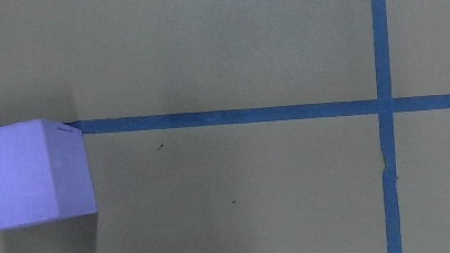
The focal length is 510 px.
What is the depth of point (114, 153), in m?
0.359
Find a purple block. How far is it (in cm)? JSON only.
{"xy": [21, 174], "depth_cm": 30.1}
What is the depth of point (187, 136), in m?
0.358
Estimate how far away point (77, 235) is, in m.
0.358
